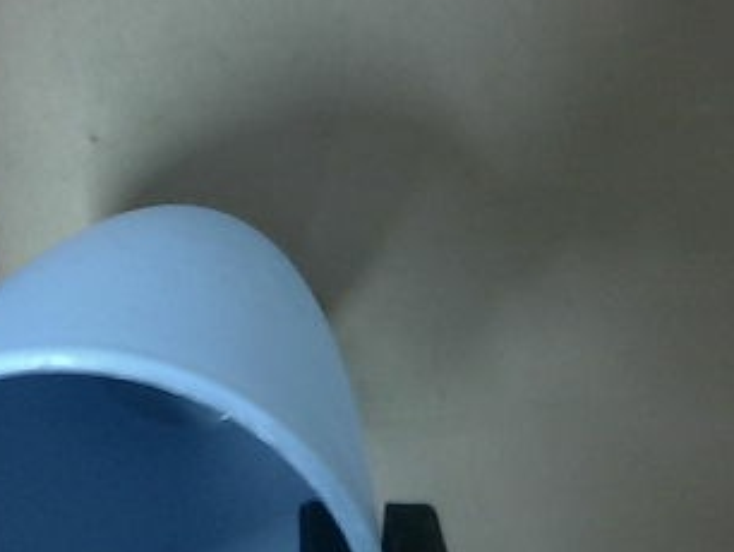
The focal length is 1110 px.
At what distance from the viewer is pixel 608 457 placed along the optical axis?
0.849ft

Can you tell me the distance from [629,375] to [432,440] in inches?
1.81

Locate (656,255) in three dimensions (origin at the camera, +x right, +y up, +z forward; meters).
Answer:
(0.062, 0.005, 0.244)

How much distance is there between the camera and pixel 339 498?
0.14m

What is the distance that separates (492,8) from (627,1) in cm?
2.7

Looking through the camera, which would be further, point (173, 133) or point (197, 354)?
point (173, 133)

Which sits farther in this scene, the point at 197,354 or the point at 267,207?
the point at 267,207

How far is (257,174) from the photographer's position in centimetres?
24.3

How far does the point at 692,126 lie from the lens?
0.773ft

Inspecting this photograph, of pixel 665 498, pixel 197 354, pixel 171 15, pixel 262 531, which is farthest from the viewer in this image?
pixel 665 498

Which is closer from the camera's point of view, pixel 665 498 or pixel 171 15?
pixel 171 15

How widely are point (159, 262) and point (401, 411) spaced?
0.308 feet

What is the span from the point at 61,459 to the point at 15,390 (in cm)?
1.7

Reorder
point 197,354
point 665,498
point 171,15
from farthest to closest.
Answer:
point 665,498, point 171,15, point 197,354

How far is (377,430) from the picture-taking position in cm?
26.0

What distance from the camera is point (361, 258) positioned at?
9.76 inches

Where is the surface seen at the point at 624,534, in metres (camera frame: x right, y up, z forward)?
(0.058, -0.058, 0.264)

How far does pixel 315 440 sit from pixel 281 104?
4.41 inches

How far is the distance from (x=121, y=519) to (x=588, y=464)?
106 mm

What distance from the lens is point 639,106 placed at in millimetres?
235

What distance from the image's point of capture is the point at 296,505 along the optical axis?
0.21m

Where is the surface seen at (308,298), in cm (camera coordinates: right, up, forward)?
(-1.2, -0.5, 22.9)

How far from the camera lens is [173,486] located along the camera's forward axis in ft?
0.75
